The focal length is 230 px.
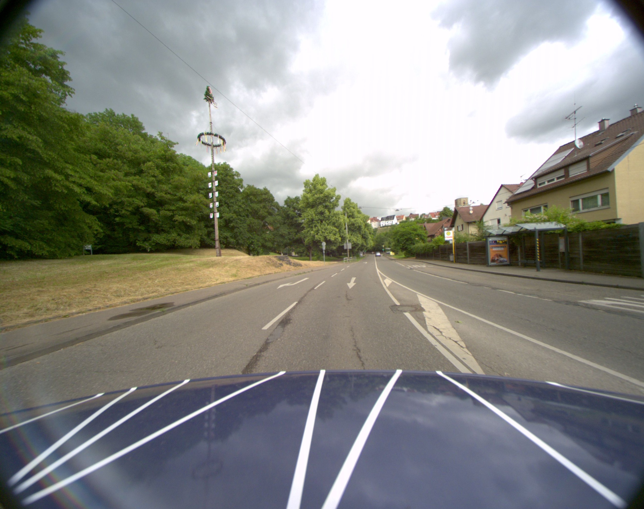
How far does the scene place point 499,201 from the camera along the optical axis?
35955mm

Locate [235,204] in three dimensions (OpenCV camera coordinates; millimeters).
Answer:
(-15543, -9159, 39906)

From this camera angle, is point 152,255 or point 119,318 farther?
point 152,255

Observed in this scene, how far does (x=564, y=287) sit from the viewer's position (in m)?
8.84

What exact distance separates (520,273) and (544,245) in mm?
3070

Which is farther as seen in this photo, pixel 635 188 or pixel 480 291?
pixel 635 188

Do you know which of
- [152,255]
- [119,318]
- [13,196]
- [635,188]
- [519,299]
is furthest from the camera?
[152,255]

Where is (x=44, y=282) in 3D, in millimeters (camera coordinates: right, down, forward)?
(-11514, 1059, 9356)

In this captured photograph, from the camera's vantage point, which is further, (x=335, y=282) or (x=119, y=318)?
(x=335, y=282)

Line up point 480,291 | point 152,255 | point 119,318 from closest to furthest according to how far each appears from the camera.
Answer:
point 119,318 → point 480,291 → point 152,255

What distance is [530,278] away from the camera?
10.9 metres

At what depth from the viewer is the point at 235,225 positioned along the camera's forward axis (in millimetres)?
38097

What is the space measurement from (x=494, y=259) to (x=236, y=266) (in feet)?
64.3

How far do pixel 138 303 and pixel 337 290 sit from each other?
7.56 meters

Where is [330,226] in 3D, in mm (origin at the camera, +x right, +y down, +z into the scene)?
(1260, -5058, 37242)

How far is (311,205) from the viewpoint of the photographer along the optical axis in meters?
39.2

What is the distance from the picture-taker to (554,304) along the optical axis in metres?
6.82

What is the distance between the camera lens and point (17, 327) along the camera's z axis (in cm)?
521

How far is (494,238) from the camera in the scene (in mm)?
16464

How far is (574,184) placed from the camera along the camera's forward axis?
19.3 meters

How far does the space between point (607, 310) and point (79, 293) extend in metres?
16.1

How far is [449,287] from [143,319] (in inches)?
459

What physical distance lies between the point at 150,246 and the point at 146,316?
2740cm
